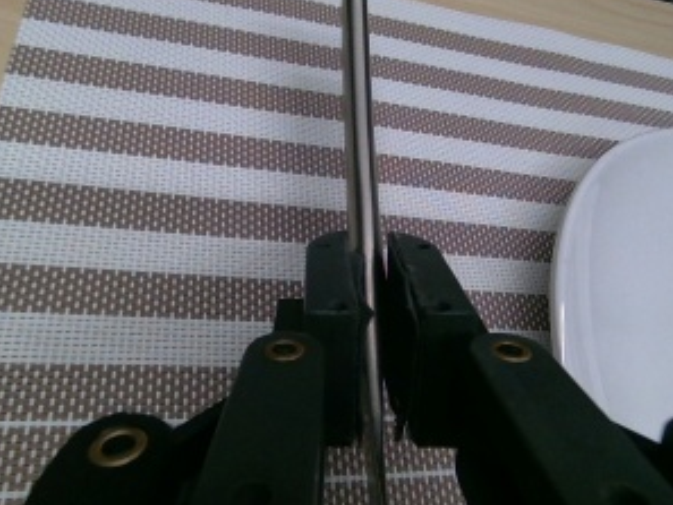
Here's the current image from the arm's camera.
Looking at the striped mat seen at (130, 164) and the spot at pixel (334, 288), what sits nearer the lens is the spot at pixel (334, 288).
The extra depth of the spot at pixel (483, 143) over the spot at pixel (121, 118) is 4 centimeters.
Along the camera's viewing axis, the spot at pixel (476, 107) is 18 centimeters out.
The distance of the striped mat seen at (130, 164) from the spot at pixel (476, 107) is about 12 centimeters.
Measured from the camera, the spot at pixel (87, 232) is 12 centimeters away.
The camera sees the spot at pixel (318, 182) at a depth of 14 centimeters.
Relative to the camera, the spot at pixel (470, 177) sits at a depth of 16 centimeters.
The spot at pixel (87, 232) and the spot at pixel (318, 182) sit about 6 centimeters from each other.
